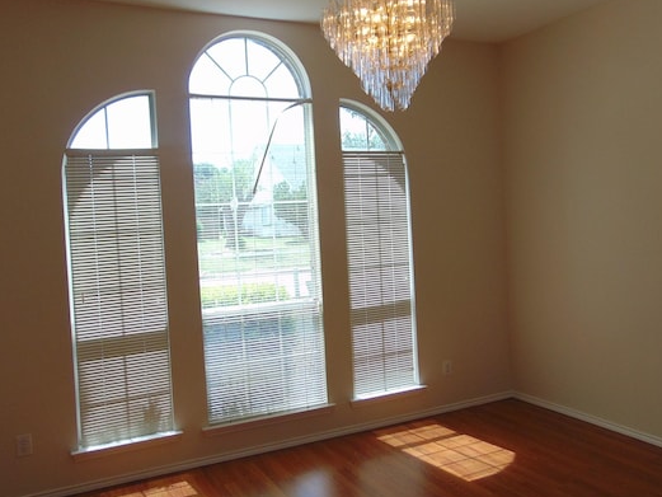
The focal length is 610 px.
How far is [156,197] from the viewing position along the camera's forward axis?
3843 mm

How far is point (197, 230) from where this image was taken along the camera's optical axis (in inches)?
157

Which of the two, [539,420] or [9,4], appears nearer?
[9,4]

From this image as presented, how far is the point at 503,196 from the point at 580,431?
6.22 ft

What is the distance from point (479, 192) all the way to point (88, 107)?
2.94m

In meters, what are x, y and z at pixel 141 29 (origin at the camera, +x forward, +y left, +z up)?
(3.80, 1.17, 1.35)

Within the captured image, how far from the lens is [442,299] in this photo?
475 cm

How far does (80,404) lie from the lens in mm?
3667

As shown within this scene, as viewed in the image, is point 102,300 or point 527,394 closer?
point 102,300

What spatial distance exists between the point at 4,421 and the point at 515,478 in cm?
291

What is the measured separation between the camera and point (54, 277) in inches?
141

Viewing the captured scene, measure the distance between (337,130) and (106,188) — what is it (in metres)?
1.60

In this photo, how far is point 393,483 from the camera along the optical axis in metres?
3.52

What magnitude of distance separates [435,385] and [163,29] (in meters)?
3.19

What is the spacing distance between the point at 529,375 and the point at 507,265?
0.90 m

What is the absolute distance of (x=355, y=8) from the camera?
103 inches

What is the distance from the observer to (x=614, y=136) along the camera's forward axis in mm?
4024

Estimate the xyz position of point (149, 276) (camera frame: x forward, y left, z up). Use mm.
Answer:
(3829, 1127, -173)

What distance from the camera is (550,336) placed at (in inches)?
184

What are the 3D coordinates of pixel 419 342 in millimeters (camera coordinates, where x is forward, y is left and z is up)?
(4660, -678, -716)

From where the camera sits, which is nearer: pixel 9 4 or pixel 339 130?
pixel 9 4
